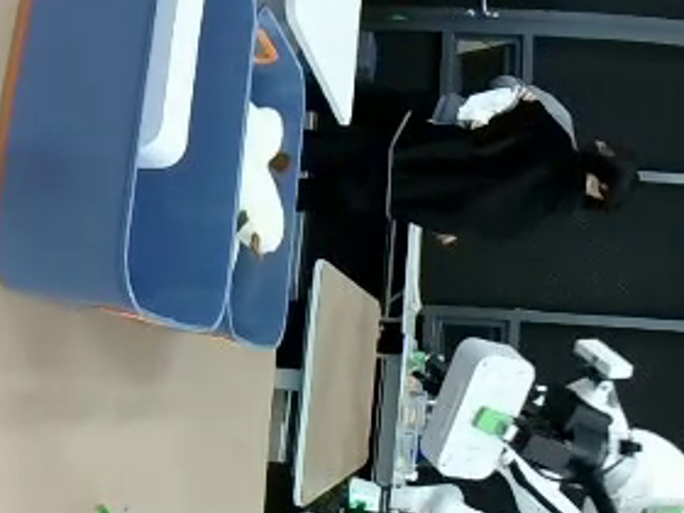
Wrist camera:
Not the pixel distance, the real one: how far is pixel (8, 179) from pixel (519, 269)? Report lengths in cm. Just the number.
403.4
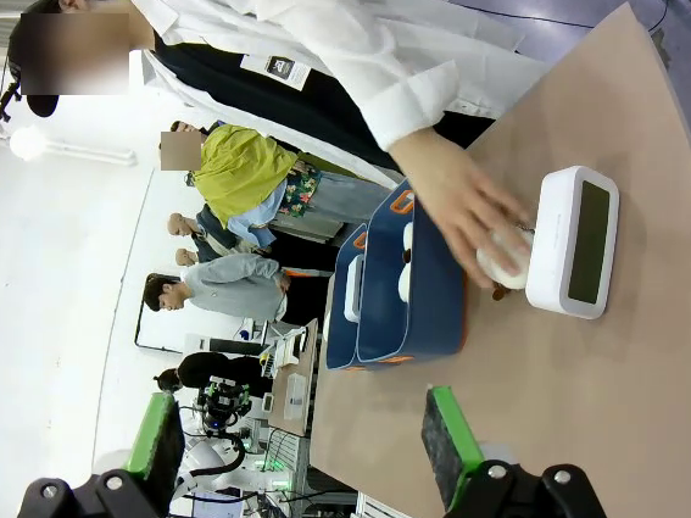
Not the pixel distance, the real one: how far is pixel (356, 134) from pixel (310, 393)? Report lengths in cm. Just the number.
160.4
